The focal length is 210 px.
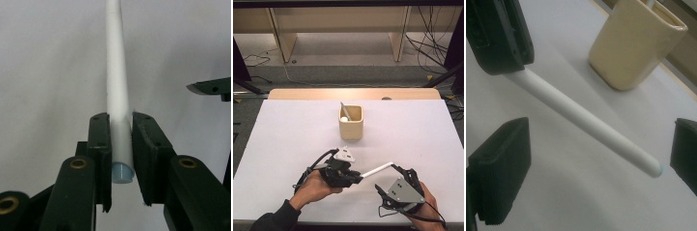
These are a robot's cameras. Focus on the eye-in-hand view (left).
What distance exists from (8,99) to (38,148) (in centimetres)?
5.4

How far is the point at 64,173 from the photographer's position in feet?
0.207

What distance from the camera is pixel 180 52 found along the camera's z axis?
250 millimetres

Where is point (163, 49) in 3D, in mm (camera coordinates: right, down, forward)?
(55, -77, 246)

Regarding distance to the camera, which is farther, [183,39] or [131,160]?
[183,39]

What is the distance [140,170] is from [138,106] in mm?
128

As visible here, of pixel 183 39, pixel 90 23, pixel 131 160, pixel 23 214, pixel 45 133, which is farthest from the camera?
pixel 183 39

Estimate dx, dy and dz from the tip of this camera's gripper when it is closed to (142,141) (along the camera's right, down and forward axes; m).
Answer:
(0.008, 0.002, -0.034)

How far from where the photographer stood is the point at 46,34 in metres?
0.218

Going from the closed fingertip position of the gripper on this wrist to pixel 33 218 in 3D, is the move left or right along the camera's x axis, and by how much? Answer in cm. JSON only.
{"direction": "left", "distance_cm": 2.6}

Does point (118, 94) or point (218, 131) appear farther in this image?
point (218, 131)

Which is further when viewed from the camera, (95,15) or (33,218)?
(95,15)

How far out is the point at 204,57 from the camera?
0.256m

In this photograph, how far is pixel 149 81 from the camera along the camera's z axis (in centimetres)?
22.2

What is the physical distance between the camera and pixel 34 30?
0.712 feet

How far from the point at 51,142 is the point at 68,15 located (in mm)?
152

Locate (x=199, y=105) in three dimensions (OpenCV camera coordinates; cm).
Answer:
(8.7, -1.1, 22.3)

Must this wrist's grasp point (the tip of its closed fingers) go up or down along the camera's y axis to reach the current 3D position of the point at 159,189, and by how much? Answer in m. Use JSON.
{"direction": "down", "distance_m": 0.018}

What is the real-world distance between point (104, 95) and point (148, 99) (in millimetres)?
45

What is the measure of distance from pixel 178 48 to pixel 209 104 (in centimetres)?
7.7

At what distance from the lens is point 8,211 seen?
0.052 m

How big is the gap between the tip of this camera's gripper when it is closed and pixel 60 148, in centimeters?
7.8

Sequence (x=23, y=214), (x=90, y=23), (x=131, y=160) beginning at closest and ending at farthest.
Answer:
(x=23, y=214)
(x=131, y=160)
(x=90, y=23)

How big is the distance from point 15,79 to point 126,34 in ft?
0.439

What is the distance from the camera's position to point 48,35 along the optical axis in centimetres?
21.8

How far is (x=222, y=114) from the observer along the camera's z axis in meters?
0.225

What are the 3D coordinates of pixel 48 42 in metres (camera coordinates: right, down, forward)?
(-0.070, -0.076, 0.214)
